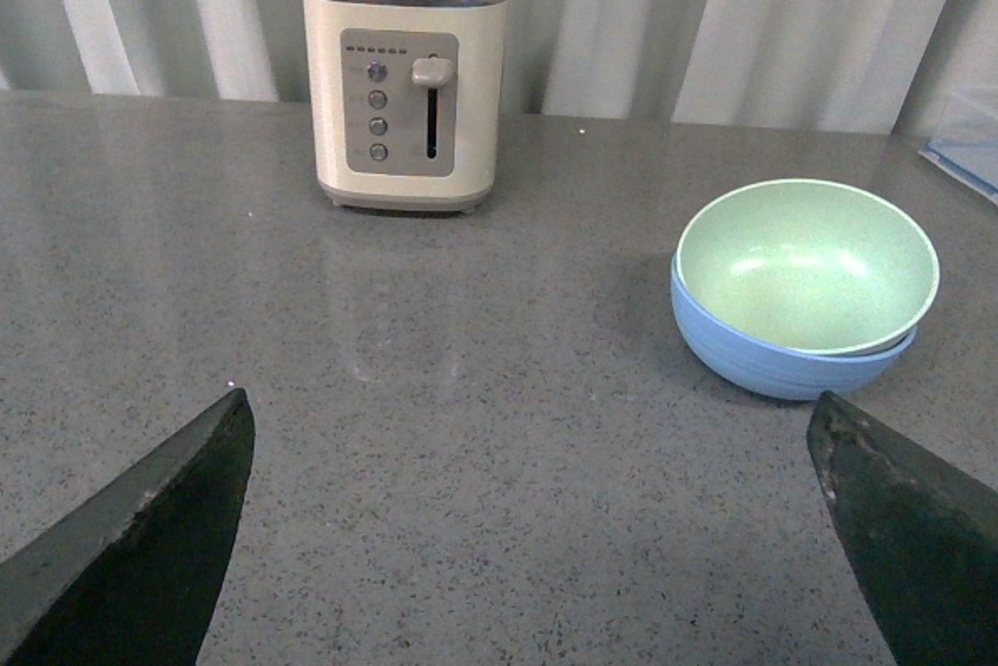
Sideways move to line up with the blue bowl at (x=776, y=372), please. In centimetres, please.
To line the gripper up with the blue bowl at (x=776, y=372), it needs to move 15.5 centimetres to the right.
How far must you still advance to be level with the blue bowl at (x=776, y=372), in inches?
Looking down the gripper's axis, the fingertips are behind the blue bowl at (x=776, y=372) by 7.7 inches.
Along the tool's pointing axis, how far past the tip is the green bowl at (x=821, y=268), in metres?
Counting only the direction the gripper points, the green bowl at (x=821, y=268) is ahead of the jaw tips by 0.287 metres.
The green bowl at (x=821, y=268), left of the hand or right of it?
In this image, the green bowl at (x=821, y=268) sits on the gripper's right.
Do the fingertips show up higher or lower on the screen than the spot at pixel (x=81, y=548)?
The fingertips are higher in the image.
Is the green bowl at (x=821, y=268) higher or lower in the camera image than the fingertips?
The green bowl at (x=821, y=268) is higher in the camera image.
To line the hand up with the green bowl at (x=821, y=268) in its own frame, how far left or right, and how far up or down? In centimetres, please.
Aligning the claw with the green bowl at (x=821, y=268) in the gripper's own frame takes 21.9 centimetres to the right and 13.7 centimetres down.
